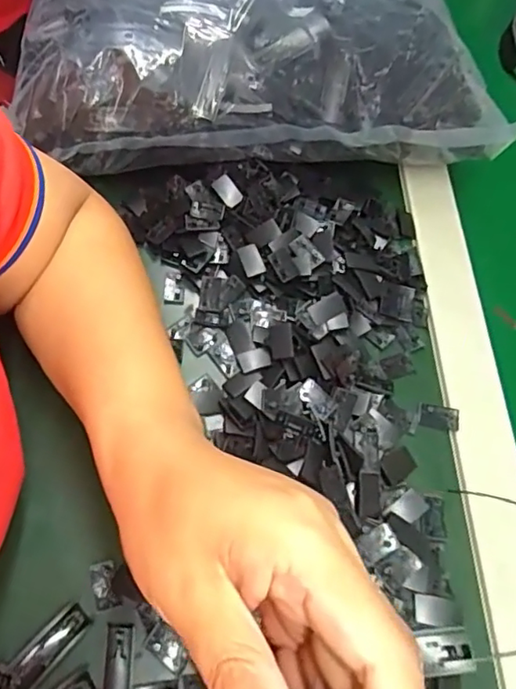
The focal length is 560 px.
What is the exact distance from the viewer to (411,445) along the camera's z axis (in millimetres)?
403

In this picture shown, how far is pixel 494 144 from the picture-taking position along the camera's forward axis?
18.08 inches

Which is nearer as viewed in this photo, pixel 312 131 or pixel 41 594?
pixel 41 594

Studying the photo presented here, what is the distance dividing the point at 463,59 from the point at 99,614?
45.0 centimetres

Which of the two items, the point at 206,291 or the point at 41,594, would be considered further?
the point at 206,291

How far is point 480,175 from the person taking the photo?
577mm

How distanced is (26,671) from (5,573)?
0.06 m

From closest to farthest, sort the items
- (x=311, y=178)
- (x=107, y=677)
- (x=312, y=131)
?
(x=107, y=677) → (x=312, y=131) → (x=311, y=178)

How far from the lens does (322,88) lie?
0.40 metres

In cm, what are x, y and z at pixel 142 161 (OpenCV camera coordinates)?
(-9.3, -14.7, 43.0)

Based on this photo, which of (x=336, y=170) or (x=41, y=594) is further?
(x=336, y=170)

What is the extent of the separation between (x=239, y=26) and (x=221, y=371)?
240 millimetres

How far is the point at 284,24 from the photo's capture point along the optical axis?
374 mm

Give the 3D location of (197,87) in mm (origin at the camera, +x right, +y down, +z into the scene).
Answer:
(-42, -181, 376)

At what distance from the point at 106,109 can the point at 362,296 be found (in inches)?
8.93

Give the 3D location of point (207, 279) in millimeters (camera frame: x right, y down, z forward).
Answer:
(-39, -51, 421)

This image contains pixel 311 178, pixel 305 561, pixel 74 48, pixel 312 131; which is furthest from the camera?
pixel 311 178

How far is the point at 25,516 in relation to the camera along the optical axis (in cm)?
35.1

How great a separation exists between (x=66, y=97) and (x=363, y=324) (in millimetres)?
265

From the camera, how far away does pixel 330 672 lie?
17.6cm

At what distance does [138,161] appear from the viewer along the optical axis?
16.82 inches

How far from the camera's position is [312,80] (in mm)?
398

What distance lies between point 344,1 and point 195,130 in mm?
137
